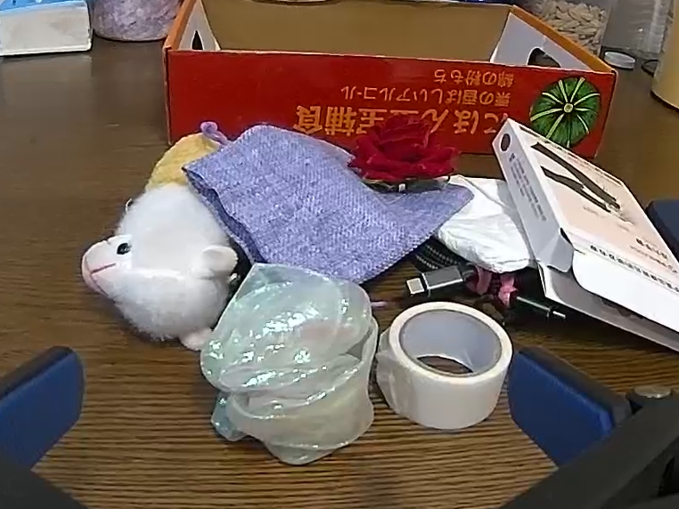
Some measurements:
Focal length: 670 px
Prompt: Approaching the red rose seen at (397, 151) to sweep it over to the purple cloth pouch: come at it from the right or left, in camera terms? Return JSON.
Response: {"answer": "right"}

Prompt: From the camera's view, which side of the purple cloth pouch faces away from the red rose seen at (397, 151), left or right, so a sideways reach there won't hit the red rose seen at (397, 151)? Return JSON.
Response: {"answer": "left"}

